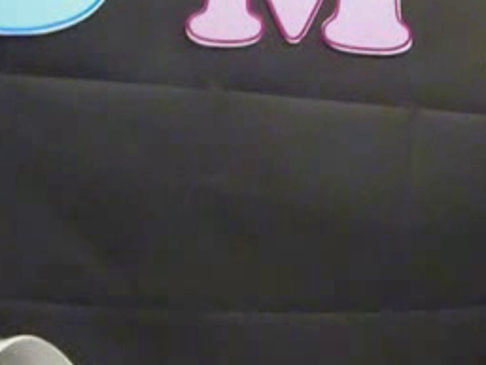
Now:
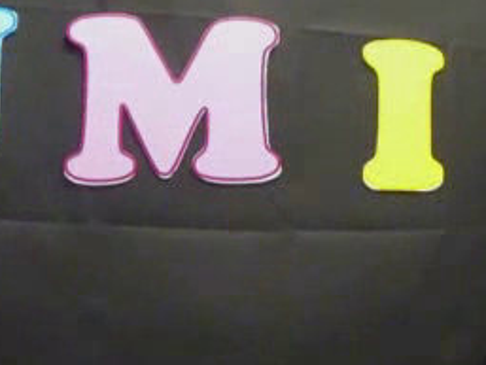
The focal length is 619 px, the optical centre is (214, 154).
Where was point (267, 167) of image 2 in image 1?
[398, 39]
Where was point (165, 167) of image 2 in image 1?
[294, 31]
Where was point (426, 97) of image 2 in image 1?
out of view
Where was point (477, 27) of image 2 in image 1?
out of view
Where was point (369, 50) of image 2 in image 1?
out of view
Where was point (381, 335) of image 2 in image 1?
out of view
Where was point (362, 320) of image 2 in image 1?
[480, 213]
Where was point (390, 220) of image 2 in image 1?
out of view
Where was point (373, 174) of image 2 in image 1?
out of view
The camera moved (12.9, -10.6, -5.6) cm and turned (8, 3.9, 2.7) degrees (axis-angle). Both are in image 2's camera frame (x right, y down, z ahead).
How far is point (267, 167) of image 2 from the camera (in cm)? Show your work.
In image 1: (398, 39)
Lens distortion: too large to triangulate
Estimated depth ≈ 102.6 cm
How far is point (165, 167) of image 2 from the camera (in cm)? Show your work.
In image 1: (294, 31)
Lens distortion: too large to triangulate
Estimated depth ≈ 99.5 cm
